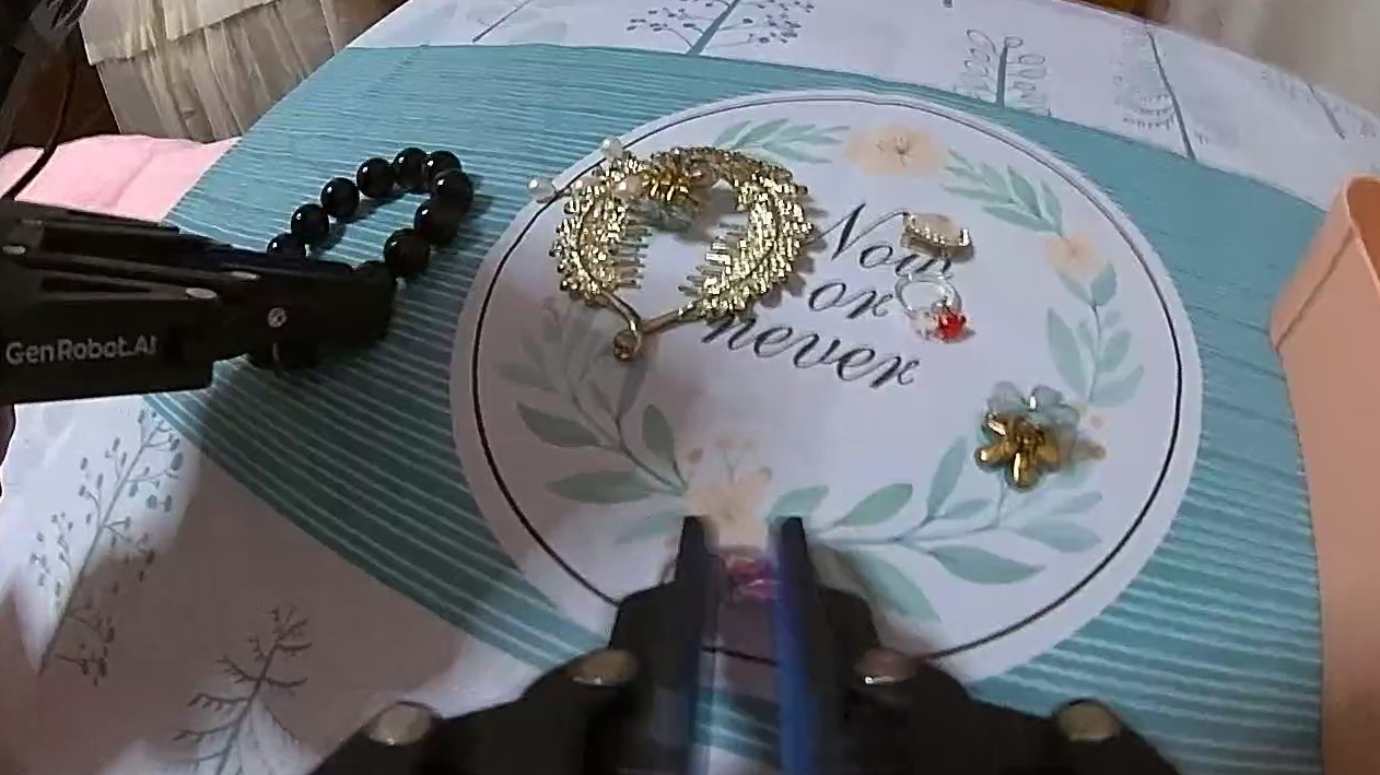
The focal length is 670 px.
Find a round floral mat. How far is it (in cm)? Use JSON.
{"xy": [1120, 309], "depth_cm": 16.4}
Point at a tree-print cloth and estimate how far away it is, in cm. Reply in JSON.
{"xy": [191, 591], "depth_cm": 12.7}
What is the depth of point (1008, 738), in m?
0.07
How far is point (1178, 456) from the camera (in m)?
0.14
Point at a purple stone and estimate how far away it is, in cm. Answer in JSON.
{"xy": [747, 577], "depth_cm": 12.8}
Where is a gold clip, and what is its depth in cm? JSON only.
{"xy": [937, 232], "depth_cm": 18.0}
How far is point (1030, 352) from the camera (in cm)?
15.8
